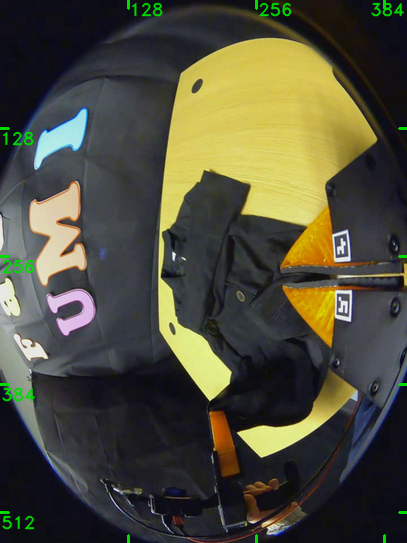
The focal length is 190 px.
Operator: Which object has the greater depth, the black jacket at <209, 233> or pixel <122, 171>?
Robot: pixel <122, 171>
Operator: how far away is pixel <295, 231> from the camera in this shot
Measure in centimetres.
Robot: 19.6
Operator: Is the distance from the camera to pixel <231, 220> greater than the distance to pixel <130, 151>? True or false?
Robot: false
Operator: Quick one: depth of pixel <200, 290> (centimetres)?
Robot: 33.8
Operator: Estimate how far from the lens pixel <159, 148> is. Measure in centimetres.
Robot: 58.1
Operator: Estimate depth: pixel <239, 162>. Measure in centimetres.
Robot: 25.5
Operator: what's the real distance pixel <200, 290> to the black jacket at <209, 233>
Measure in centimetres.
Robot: 10.3
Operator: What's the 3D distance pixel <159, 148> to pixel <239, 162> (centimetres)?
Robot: 50.9
